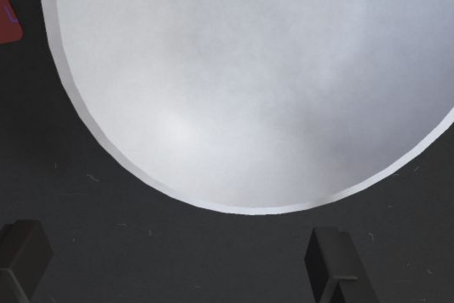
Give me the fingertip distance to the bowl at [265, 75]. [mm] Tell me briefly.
58 mm, roughly.

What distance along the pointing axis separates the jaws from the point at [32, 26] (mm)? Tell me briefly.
About 31 mm.

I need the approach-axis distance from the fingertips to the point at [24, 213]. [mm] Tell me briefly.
32 mm more.

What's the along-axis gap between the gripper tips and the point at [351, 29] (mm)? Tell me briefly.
Around 29 mm forward.

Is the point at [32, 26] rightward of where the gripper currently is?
no

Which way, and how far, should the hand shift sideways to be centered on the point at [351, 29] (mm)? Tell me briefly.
49 mm to the right, approximately.

